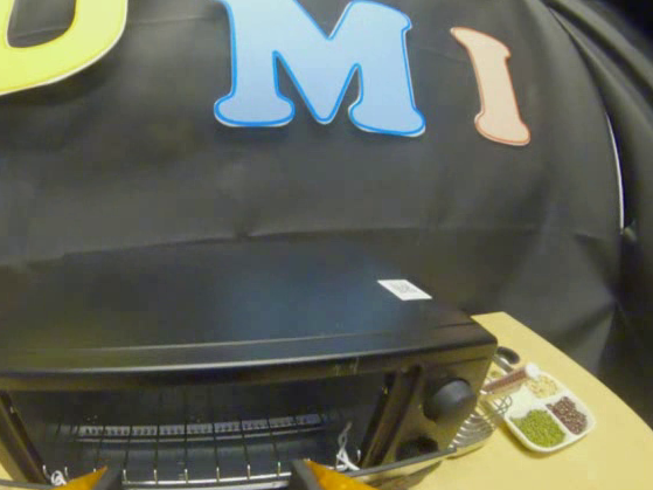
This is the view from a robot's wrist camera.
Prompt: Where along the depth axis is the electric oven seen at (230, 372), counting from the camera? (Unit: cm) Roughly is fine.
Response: 17 cm

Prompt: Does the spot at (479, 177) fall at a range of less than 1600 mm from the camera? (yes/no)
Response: yes

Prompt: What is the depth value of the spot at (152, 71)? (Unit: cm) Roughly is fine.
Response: 42 cm

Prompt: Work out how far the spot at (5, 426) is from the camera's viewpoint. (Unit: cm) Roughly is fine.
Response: 14 cm

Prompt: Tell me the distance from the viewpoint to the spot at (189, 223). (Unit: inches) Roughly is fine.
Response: 19 in

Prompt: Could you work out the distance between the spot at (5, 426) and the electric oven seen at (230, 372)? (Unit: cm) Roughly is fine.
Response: 15 cm

